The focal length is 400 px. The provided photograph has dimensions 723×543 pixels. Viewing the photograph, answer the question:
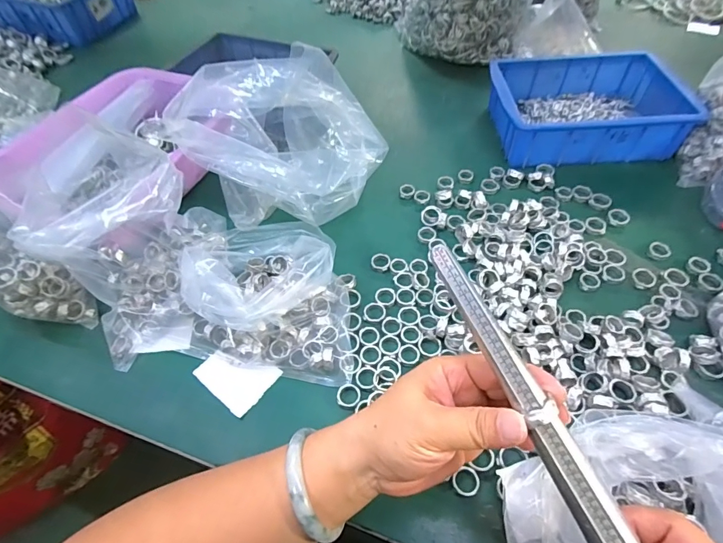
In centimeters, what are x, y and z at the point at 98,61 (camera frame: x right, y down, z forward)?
(-52.9, -42.1, 81.3)

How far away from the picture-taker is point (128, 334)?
0.416m

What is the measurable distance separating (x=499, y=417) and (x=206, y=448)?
0.265 m

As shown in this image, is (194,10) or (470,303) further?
(194,10)

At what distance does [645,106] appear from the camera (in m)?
0.604

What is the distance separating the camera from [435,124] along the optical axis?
64.0 cm

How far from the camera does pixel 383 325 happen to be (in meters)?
0.417

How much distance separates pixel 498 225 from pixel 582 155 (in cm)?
17.8

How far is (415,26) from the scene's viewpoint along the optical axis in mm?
718

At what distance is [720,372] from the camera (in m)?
0.369

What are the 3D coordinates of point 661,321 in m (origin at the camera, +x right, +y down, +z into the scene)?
(0.296, 0.049, 0.399)

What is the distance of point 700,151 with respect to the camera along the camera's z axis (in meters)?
0.516

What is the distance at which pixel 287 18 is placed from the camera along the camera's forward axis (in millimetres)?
878

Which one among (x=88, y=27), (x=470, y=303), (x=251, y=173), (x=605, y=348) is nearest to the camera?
(x=470, y=303)

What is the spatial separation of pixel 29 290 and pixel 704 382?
2.157ft

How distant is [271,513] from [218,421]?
14.2 centimetres

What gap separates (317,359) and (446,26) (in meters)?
0.597

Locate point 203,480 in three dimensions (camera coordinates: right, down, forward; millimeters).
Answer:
(-104, 137, 265)

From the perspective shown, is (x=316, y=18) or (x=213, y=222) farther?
(x=316, y=18)

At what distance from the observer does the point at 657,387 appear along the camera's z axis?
1.180 feet

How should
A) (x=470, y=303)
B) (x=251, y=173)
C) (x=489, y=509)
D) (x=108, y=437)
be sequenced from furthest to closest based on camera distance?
(x=108, y=437)
(x=251, y=173)
(x=489, y=509)
(x=470, y=303)

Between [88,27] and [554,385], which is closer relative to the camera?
[554,385]

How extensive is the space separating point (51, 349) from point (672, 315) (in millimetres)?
636
